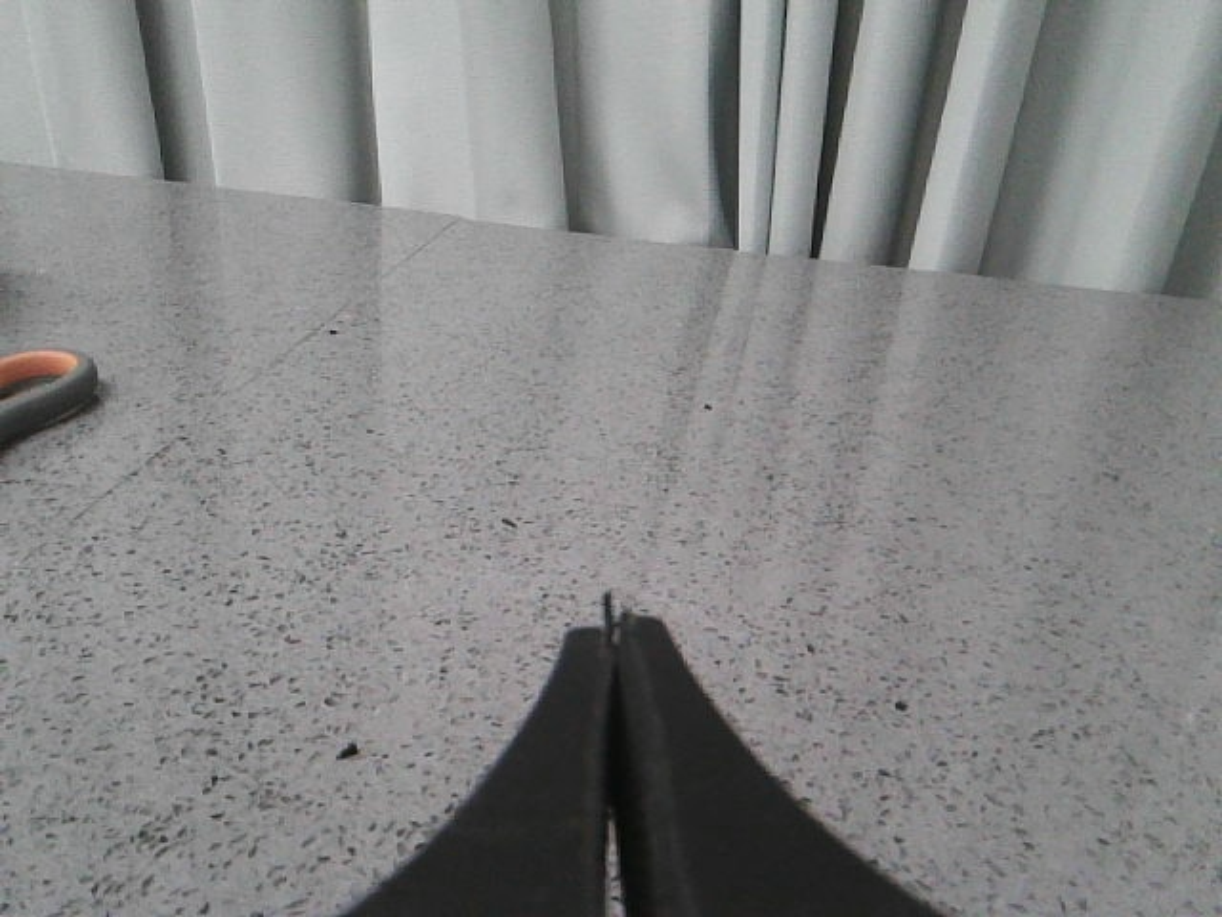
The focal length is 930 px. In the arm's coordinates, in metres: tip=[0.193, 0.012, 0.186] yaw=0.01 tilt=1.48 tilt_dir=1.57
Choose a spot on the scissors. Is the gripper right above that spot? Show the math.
Scissors: at (48, 386)
Spot straight below the gripper: below the picture
Gap right in the picture: about -0.194 m
Gap up in the picture: about 0.216 m
Picture right, in the arm's axes = (cos(yaw), sin(yaw)) = (cos(0.01), sin(0.01)) = (1.000, 0.010)
Picture up, in the arm's axes = (-sin(yaw), cos(yaw)) = (-0.010, 1.000)
Move = gap right * picture right + gap up * picture up = -0.194 * (1.000, 0.010) + 0.216 * (-0.010, 1.000) = (-0.196, 0.214) m
New position = tip + move = (0.193, 0.012) + (-0.196, 0.214) = (-0.003, 0.226) m
Distance to move = sqrt((-0.196)^2 + 0.214^2) = 0.290 m
Lined up (within 0.02 m)? 0.290 >= 0.02, so no
